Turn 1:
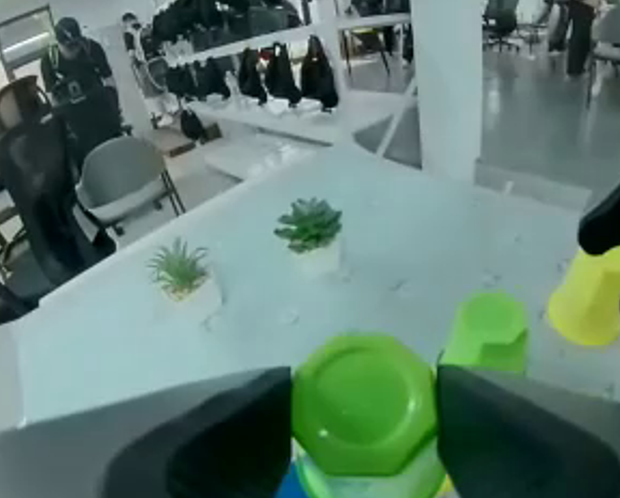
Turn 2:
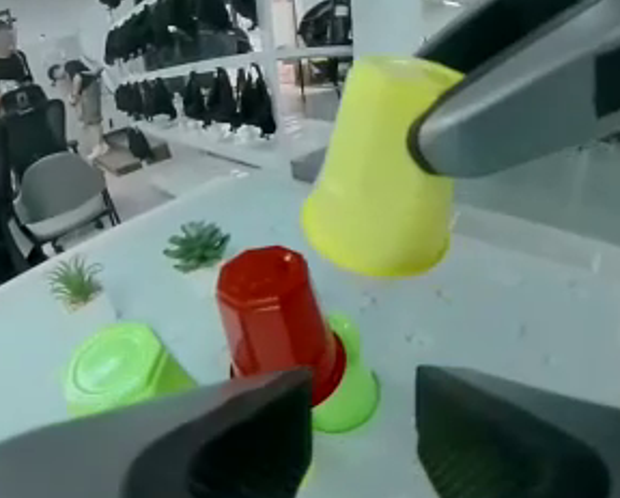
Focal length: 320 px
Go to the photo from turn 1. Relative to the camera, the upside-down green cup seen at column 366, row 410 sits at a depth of four inches.
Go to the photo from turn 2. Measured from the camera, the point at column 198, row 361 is twelve inches away.
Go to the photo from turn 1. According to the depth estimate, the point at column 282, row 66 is forty-six inches from the camera.
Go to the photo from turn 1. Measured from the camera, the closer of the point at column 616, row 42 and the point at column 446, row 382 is the point at column 446, row 382.
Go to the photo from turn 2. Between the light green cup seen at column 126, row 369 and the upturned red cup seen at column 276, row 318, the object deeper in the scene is the upturned red cup.
